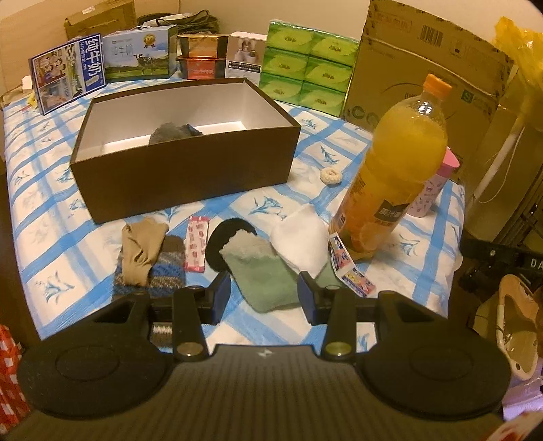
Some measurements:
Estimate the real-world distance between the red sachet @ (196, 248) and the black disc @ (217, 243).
The distance is about 3.0cm.

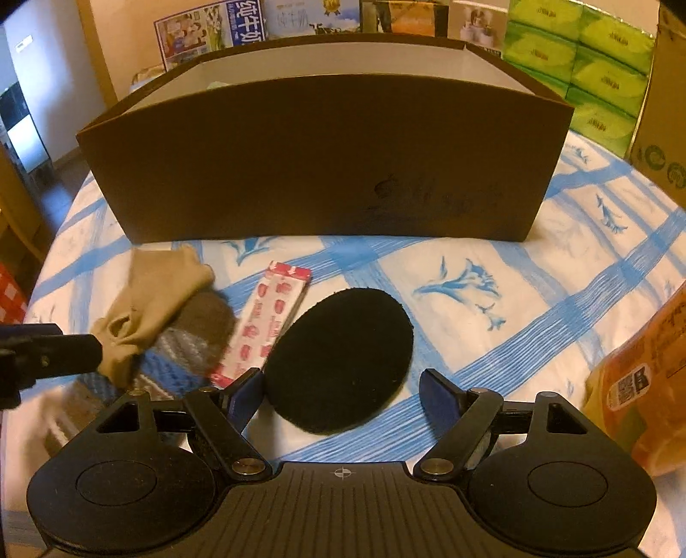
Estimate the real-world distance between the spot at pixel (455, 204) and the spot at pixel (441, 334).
The distance is about 8.8cm.

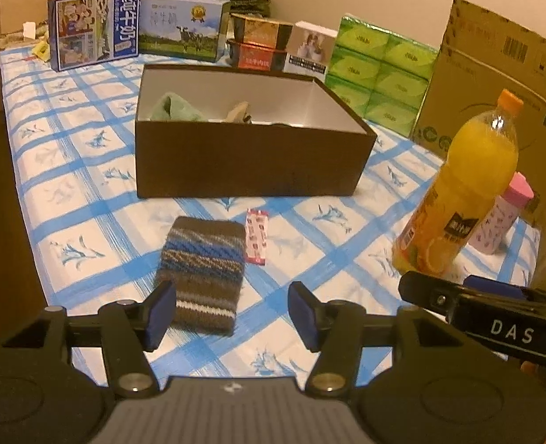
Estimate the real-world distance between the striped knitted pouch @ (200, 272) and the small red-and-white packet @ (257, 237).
The distance is about 10.2cm.

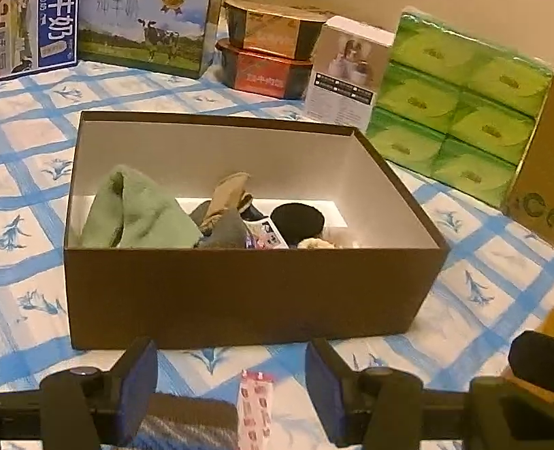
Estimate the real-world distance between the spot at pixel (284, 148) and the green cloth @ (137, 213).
The distance is about 20.9cm.

